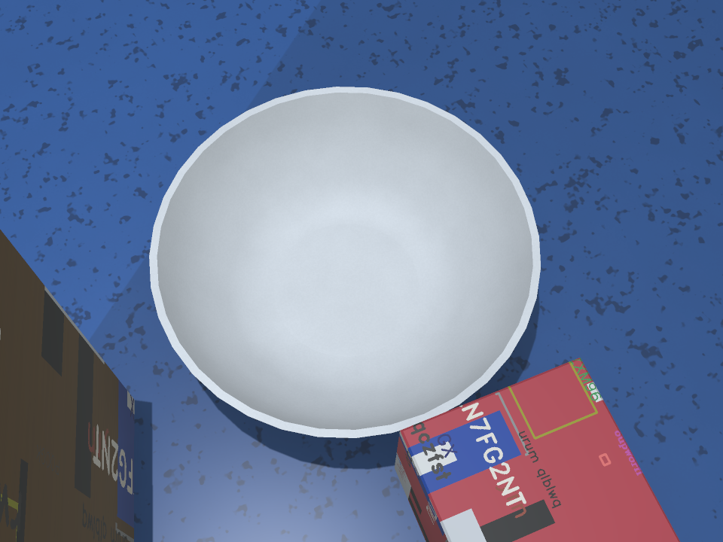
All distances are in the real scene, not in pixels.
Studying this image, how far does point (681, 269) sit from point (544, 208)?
2.56 inches

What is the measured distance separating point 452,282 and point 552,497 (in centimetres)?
11.4

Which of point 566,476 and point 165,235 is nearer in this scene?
point 566,476

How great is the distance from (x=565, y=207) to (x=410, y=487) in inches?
5.97

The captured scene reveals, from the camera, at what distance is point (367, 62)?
0.438 m

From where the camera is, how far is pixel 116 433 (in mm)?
330

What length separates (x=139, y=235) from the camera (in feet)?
1.306

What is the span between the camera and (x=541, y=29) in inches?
17.58

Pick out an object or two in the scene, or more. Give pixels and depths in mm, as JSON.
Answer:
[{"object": "bowl", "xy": [345, 262], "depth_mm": 388}]

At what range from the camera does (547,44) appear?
17.43 inches

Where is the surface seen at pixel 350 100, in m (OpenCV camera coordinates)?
(-0.005, -0.072, 0.380)

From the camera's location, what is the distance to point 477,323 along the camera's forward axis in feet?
1.181

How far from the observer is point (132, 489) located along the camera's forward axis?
347 mm

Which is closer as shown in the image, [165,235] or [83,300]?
[165,235]

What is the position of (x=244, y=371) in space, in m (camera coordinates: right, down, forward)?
(-0.046, 0.039, 0.351)

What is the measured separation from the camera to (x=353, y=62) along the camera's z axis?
1.438 feet

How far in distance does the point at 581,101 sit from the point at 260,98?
153 millimetres

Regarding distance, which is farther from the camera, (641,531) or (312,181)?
(312,181)
